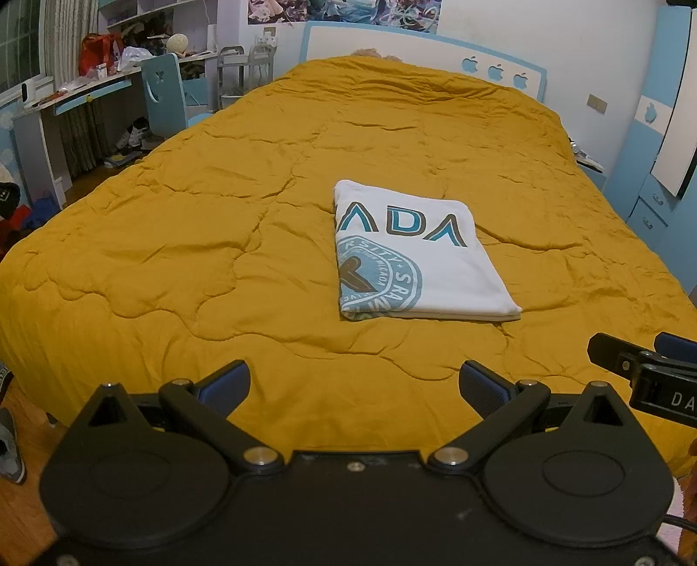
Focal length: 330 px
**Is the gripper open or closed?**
The gripper is open, with a wide gap between its two jaws.

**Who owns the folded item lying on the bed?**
The photo can't show who owns it.

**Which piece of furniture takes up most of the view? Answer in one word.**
Bed

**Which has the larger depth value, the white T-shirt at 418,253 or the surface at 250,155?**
The surface at 250,155 is deeper.

